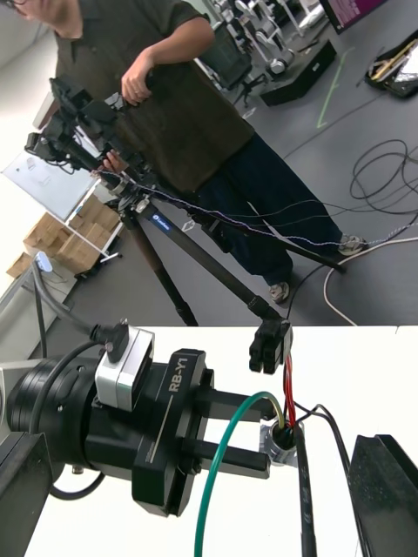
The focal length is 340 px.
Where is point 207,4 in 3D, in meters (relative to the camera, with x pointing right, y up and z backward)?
(0.038, 2.962, -3.643)

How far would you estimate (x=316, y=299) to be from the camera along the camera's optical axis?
5.672ft

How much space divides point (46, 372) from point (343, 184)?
224.0 cm

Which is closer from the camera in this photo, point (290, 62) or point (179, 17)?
point (179, 17)

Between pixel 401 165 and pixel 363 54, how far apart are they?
76.30 inches

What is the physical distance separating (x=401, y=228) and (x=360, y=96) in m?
1.639

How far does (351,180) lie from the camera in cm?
212.6

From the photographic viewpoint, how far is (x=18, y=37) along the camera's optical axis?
200.73 inches

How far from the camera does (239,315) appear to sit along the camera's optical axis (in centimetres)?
214.2

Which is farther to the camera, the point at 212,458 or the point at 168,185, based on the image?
the point at 168,185

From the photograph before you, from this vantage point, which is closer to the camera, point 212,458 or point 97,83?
point 212,458

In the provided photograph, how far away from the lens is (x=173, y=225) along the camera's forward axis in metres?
0.985

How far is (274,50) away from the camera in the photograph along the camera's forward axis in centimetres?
372.5

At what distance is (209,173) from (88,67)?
0.559m

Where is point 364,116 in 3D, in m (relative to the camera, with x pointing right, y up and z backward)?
(1.167, 1.191, -2.469)

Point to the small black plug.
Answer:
[267, 343]

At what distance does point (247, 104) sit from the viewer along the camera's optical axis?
458.6 cm

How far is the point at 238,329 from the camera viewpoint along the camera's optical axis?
77.1 centimetres
